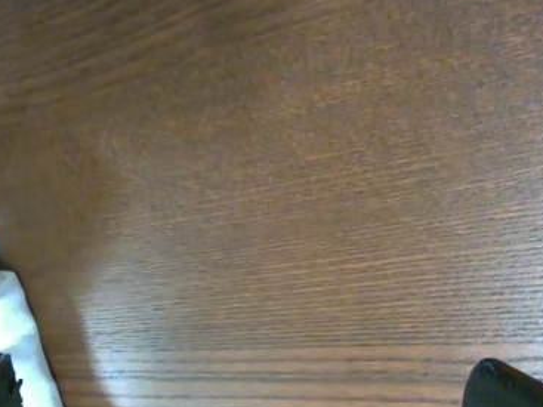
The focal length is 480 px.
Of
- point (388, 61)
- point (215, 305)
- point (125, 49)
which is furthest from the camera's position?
point (215, 305)

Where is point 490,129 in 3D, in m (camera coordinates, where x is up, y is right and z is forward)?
(0.026, 0.077, 0.175)

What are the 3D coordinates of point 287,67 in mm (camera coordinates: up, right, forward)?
(53, 6, 188)

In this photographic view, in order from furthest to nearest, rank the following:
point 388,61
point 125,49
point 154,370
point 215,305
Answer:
point 154,370, point 215,305, point 125,49, point 388,61

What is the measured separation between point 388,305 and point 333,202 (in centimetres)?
4.9

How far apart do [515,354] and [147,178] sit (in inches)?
6.71

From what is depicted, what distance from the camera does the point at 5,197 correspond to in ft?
0.803

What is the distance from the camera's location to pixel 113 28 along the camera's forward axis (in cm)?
20.3

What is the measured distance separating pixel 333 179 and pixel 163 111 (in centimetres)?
7.9

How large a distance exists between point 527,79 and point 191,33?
0.411ft

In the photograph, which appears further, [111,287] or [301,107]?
[111,287]

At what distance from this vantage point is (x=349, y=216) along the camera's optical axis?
0.197 metres

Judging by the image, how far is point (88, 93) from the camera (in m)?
0.215

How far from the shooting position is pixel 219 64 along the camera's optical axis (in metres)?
0.195

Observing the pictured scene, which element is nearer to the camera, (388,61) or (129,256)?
(388,61)

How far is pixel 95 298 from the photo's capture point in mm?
245

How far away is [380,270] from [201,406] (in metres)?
0.120

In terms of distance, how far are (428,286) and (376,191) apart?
4.4 cm

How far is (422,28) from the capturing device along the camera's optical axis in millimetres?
172

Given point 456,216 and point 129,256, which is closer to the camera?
point 456,216

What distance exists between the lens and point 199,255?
22.1 centimetres

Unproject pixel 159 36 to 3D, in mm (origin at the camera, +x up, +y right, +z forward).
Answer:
(70, -47, 199)

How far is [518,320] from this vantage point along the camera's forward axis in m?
0.190
